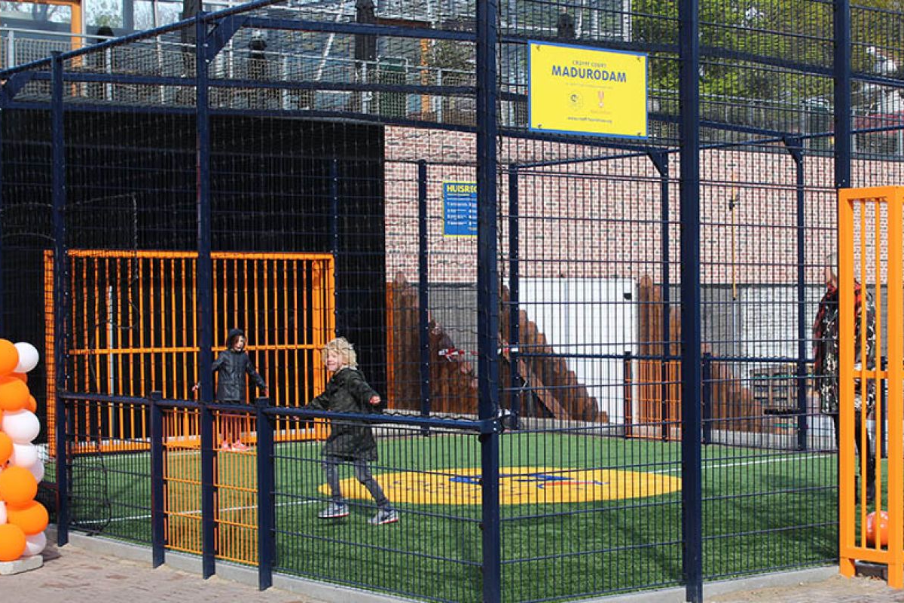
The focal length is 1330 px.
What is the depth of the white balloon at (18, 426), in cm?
929.7
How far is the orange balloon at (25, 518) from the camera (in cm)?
928.9
